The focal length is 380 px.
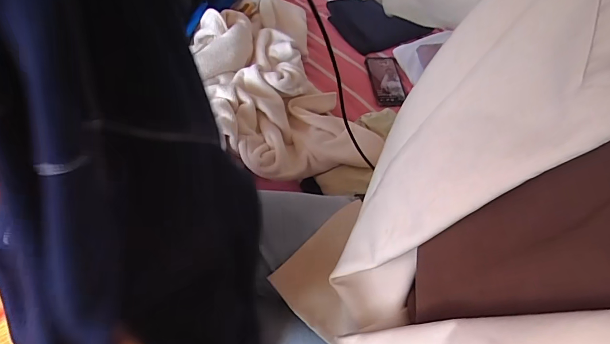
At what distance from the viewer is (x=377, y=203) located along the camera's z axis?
329 mm

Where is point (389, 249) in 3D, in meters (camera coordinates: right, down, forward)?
(0.070, 0.065, 0.315)

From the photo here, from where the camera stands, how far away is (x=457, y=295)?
255 millimetres

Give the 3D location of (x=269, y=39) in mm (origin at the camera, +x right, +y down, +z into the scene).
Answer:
(-81, -305, 867)

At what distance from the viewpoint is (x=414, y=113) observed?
0.288m

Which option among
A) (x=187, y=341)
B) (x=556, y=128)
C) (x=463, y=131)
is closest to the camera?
(x=556, y=128)

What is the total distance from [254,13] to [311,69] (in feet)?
0.760

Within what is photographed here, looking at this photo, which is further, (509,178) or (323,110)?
(323,110)

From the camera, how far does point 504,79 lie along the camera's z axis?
0.225 meters

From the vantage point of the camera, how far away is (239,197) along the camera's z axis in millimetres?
420

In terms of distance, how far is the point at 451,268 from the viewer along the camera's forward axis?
10.26 inches

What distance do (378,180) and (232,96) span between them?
17.63 inches

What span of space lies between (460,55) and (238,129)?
19.19 inches

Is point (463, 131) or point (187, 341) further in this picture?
point (187, 341)

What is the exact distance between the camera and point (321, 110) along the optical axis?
82.2cm

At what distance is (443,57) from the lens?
26.1 cm

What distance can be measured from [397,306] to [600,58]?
0.254 metres

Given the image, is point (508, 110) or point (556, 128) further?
point (508, 110)

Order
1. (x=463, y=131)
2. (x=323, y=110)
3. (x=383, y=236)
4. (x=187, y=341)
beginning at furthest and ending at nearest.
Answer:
1. (x=323, y=110)
2. (x=187, y=341)
3. (x=383, y=236)
4. (x=463, y=131)

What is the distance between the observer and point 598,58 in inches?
6.97

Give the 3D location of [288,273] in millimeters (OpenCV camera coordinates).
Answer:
(-20, 125, 464)

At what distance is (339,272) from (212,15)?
63.7cm

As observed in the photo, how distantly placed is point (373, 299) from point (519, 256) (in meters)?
0.184
